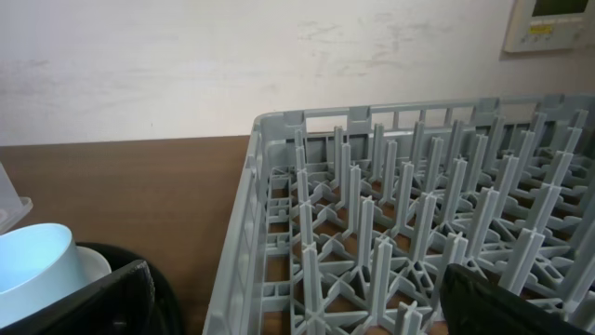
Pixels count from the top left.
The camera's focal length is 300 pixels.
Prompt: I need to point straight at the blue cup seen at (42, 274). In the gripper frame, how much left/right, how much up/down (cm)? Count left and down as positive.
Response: 17.9, 8.5

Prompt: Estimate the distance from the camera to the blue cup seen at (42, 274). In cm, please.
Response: 21.1

